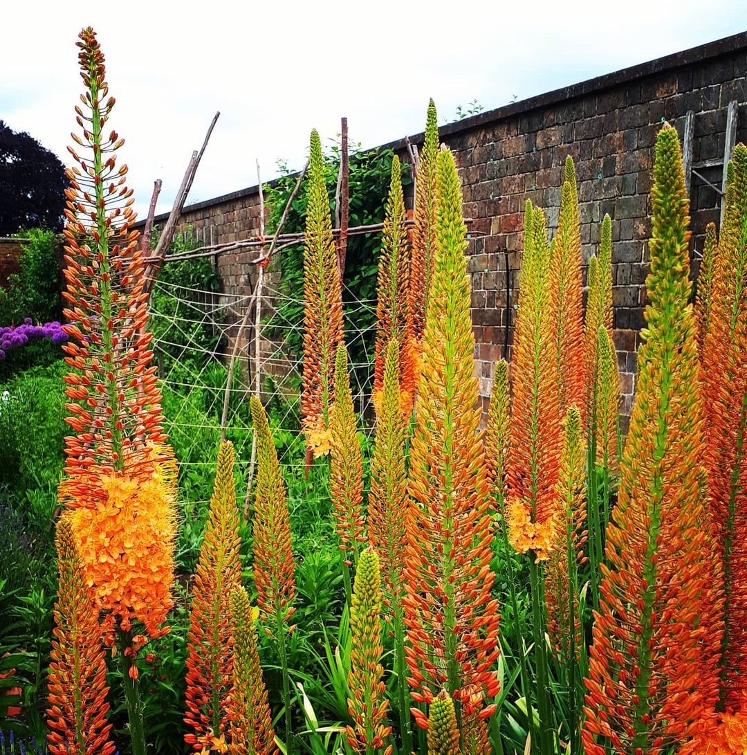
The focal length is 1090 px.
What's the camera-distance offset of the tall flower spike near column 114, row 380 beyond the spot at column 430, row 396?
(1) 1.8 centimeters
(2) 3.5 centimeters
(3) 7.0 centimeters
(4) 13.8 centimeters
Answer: (4) 13.8 centimeters
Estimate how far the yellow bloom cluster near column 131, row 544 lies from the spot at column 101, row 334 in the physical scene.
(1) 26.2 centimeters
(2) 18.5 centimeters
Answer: (2) 18.5 centimeters
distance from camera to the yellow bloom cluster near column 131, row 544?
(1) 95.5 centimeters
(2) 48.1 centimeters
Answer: (1) 95.5 centimeters
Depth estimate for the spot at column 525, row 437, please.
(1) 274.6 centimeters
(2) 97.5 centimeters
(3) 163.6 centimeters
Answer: (2) 97.5 centimeters
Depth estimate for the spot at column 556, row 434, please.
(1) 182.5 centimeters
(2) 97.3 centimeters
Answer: (2) 97.3 centimeters
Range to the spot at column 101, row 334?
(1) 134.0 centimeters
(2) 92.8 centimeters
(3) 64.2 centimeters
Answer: (2) 92.8 centimeters
